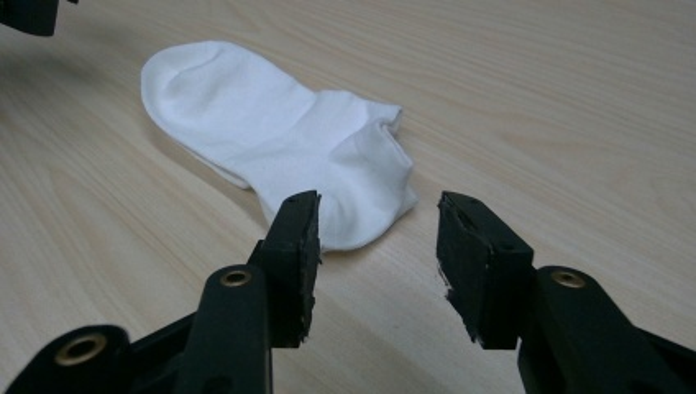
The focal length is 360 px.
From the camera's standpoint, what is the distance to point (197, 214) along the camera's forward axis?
17.8 cm

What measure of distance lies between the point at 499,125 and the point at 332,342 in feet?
0.51

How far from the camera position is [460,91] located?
0.758 feet

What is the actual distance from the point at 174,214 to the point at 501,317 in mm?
159

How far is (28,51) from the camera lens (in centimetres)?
26.9

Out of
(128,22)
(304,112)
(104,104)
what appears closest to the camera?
(304,112)

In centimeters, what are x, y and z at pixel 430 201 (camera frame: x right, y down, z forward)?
(4.3, 0.2, 18.0)

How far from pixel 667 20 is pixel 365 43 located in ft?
0.79

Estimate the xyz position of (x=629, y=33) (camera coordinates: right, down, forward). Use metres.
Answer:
(0.215, -0.125, 0.269)

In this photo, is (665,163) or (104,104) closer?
(665,163)

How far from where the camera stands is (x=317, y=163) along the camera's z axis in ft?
0.59

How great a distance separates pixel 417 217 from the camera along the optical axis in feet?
0.57

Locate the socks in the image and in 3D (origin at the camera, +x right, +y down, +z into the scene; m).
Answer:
(279, 130), at (-0.037, -0.038, 0.201)

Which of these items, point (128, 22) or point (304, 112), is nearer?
point (304, 112)

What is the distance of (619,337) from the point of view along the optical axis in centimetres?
5.3

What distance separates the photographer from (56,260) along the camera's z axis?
165 mm

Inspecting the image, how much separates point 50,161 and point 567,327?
0.26 m

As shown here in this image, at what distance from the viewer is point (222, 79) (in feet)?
0.71
